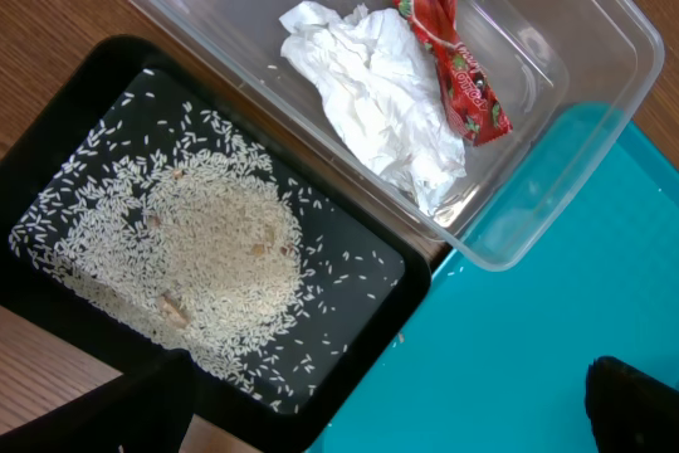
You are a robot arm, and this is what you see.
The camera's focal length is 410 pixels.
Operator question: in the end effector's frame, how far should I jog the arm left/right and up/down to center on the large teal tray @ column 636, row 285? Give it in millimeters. Right: 235 mm, down: 150 mm.
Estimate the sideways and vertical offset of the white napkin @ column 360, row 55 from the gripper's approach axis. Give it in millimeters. Left: 24 mm, up: 54 mm.
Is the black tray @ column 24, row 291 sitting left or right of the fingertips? Left.
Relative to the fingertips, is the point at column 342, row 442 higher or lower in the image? Lower.
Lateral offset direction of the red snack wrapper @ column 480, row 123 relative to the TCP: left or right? Right.
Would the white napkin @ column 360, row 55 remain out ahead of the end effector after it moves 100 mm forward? Yes.
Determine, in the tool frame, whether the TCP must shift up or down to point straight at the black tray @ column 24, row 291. Down.
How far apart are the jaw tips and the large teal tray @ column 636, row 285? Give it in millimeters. 380 mm.
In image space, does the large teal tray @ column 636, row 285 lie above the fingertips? Yes.
